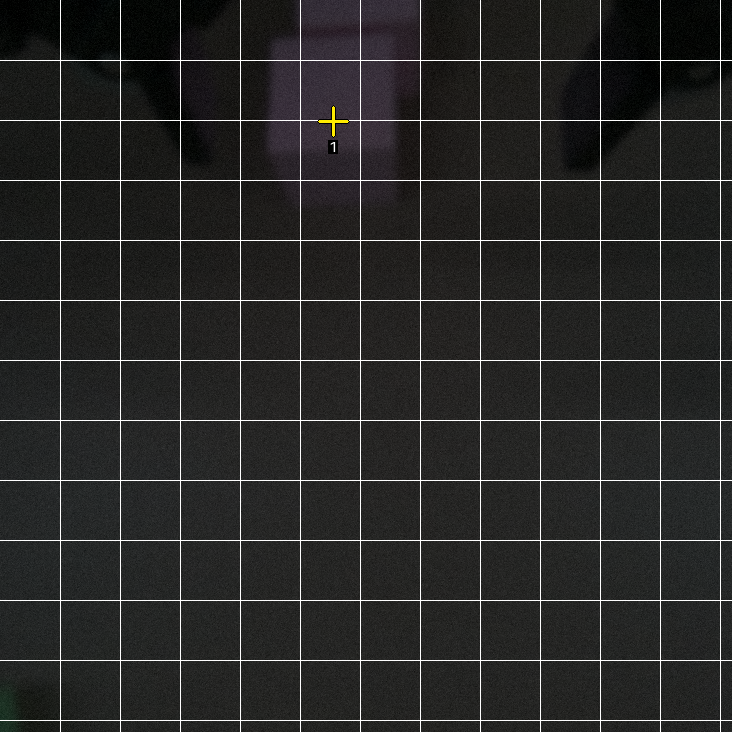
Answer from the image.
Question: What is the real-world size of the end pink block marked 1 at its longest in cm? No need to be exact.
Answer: 8

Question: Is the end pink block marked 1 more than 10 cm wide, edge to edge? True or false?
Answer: False.

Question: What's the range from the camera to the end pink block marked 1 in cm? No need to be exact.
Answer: 26

